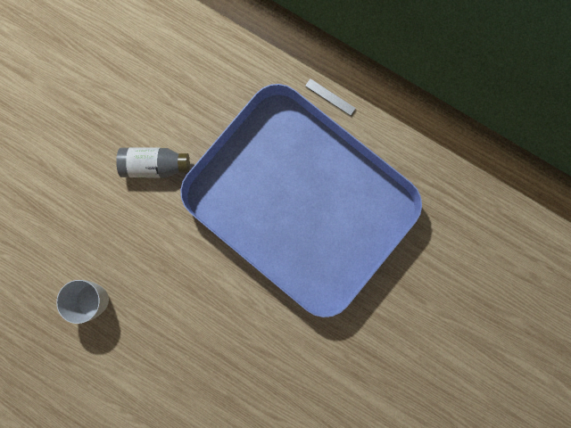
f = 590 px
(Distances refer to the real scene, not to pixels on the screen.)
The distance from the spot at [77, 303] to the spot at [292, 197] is 0.373 m.
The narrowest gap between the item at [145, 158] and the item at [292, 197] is 0.008 m.
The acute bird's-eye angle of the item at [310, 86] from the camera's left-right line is 34°.
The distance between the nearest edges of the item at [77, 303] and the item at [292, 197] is 0.174 m.
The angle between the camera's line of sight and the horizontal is 83°.
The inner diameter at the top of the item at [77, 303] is 0.061 m.
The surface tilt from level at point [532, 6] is 90°.
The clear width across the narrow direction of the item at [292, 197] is 0.243 m.
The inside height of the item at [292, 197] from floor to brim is 0.048 m.
